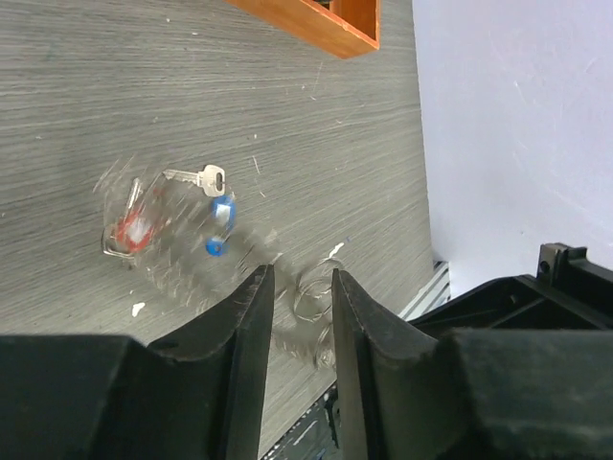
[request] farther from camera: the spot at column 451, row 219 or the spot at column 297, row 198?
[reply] The spot at column 451, row 219
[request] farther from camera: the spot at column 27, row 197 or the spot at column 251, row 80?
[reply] The spot at column 251, row 80
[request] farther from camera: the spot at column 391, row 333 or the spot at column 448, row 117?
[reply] The spot at column 448, row 117
